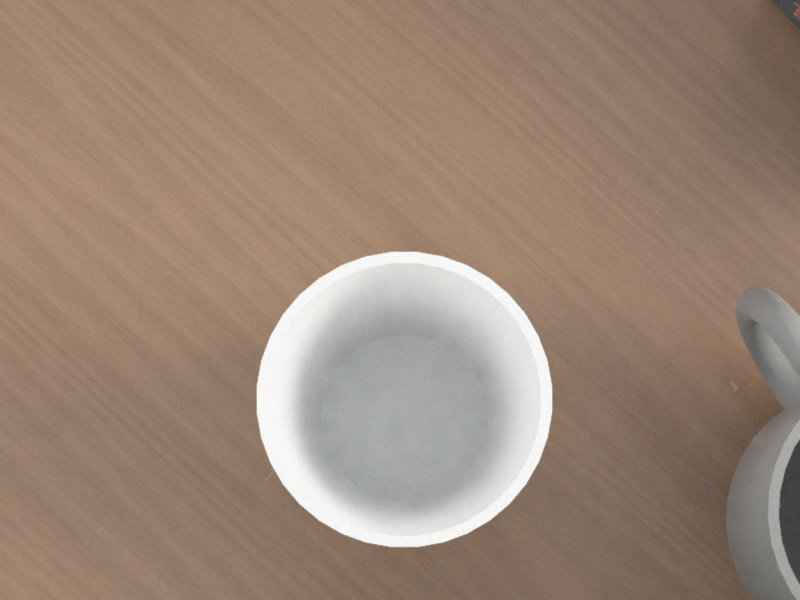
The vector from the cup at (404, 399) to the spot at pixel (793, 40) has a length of 167 mm.
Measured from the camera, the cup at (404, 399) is 969 mm away.
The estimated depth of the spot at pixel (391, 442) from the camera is 968 mm.
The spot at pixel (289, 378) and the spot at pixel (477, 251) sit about 103 mm from each other.
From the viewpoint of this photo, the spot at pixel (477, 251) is 977 mm away.
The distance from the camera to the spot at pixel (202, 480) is 971 mm.
